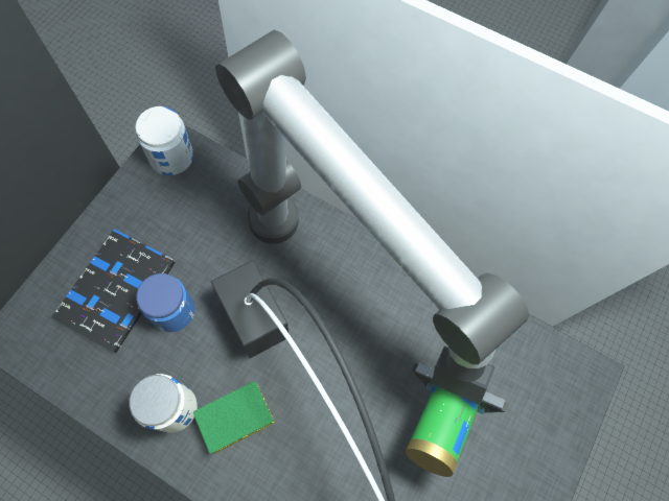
Q: distance between the bottle @ (441, 432) and the jar @ (162, 403)?
Answer:
My estimate is 0.388 m.
Q: distance between the sponge @ (233, 418) and the book @ (111, 290)?
Answer:
My estimate is 0.313 m.
Q: distance between the spot at (354, 207) and the spot at (174, 413)?
Answer:
My estimate is 0.406 m.
